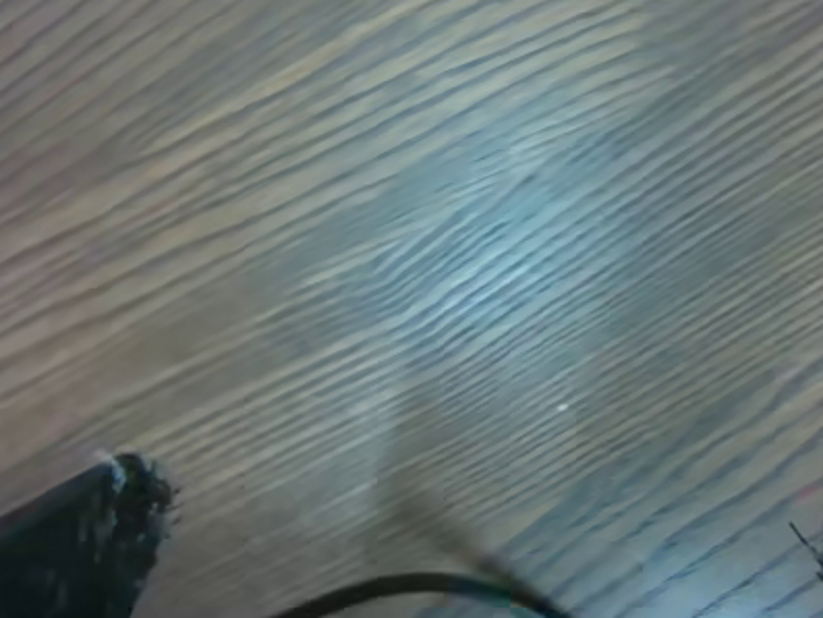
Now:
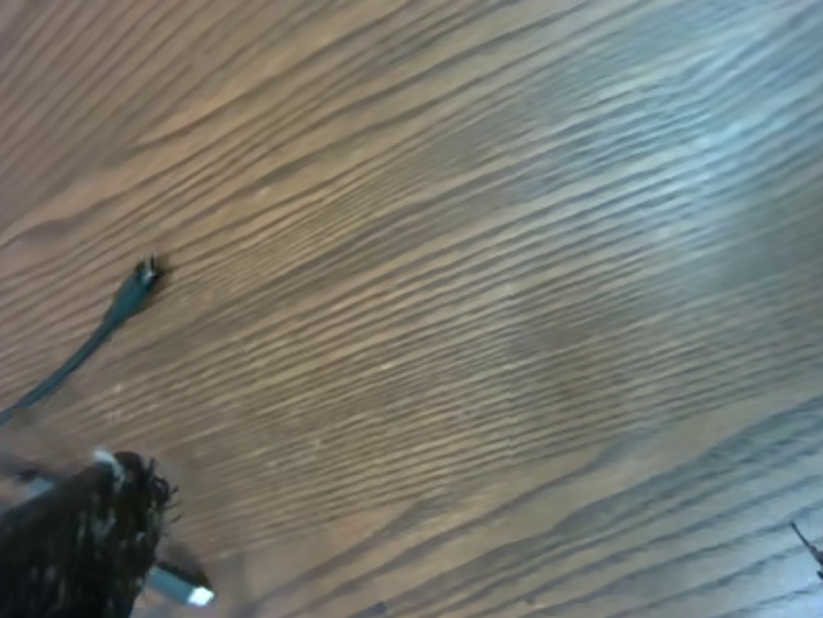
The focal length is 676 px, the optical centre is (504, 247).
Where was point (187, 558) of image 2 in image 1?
out of view
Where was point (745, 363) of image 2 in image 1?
[445, 520]
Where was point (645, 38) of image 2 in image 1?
[337, 234]
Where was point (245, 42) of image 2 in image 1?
out of view
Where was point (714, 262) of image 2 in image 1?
[409, 428]
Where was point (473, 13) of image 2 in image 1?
[182, 214]
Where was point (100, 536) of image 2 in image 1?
on the gripper
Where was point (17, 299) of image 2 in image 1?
out of view
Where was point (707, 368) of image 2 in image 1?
[413, 529]
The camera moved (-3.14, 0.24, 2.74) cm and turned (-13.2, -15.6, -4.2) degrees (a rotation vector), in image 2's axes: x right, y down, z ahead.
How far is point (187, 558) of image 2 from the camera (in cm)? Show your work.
Match in image 1: out of view, so can't triangulate
Depth by eye: about 26.7 cm
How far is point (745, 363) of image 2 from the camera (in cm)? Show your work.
Match in image 1: (445, 520)
Lens distortion: small
With the camera's turn undone = (445, 520) rotated by (13.2, 15.6, 4.2) degrees = (616, 355)
Shift in x = 616 - 745 = -129 px
Pixels from centre = 616 - 504 = 112 px
Depth = (focal length * move right - pixels from centre * move ahead) / shift = (676 * (-3.14) - 112 * 2.74) / (-129) = (-2122.64 - 306.88) / (-129) = -2429.52 / (-129) = 18.8 cm
